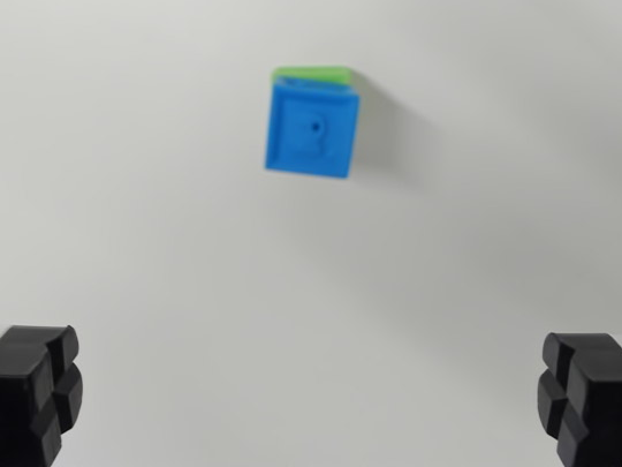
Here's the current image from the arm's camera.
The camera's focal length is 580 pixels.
How far away from the viewer does the blue cube at pixel (315,112) sit, in centimeters? -> 35.7
The blue cube at pixel (315,112) — how wide is it in reality, in centimeters? -> 5.2
